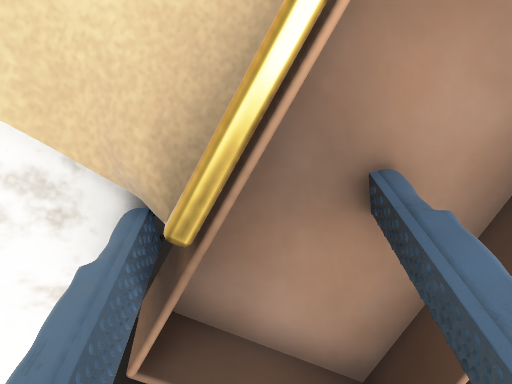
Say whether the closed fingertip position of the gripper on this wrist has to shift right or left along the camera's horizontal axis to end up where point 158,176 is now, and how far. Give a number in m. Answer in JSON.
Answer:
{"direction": "left", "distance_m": 0.035}

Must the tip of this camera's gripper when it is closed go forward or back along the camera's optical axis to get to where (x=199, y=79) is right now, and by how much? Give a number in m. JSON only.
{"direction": "back", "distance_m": 0.018}

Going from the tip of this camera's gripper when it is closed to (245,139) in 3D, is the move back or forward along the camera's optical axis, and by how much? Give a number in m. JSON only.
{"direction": "back", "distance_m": 0.052}

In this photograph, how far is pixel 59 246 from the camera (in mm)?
175

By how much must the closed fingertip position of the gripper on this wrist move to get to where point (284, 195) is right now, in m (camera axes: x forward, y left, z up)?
(-0.005, -0.008, 0.005)

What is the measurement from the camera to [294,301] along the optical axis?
0.598 ft

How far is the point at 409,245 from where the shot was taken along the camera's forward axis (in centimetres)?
12.4

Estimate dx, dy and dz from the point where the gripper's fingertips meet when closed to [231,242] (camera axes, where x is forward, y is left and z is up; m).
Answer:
(0.001, 0.012, -0.013)

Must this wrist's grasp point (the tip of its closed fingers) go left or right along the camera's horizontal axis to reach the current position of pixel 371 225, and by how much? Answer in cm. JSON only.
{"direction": "right", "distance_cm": 4.2}

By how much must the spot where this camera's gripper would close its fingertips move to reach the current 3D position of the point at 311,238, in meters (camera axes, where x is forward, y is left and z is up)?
(0.003, -0.019, -0.011)

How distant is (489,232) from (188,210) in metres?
0.123

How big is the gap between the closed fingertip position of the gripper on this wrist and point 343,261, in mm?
40

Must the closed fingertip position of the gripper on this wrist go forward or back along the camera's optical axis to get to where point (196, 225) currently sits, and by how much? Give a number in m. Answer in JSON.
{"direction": "back", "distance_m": 0.044}

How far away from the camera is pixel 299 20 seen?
0.105 metres

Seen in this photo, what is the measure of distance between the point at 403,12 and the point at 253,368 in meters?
0.139

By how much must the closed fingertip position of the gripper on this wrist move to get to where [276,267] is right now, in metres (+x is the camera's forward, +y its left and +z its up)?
(0.007, -0.006, -0.023)

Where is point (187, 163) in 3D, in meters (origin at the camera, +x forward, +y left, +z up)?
(0.157, 0.024, 0.010)

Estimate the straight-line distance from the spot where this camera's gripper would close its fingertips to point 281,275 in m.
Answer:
0.029

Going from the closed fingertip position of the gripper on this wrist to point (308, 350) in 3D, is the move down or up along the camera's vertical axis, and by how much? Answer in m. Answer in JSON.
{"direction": "down", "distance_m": 0.062}
